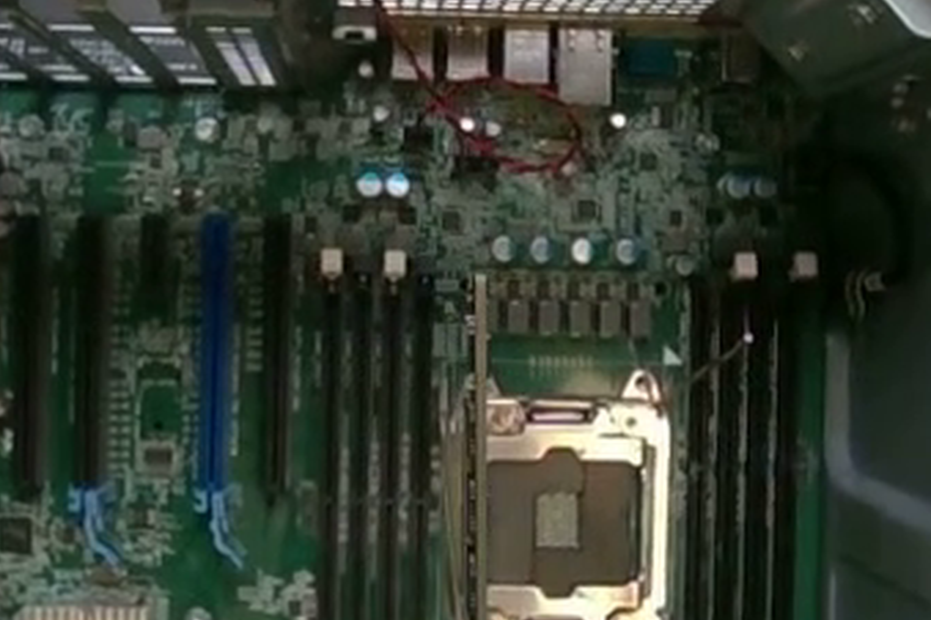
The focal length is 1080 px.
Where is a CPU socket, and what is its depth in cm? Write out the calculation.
Position in the image: (578, 467)
Edges: (487, 519), (668, 519)
Span in pixels = 668 - 487 = 181 px
True span ≈ 6.2 cm
Distance = focal length · true span / span in pixels = 1080 · 6.2 / 181 = 37.0 cm
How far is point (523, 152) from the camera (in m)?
0.370
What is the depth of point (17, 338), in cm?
35.8
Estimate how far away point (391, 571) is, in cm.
36.5
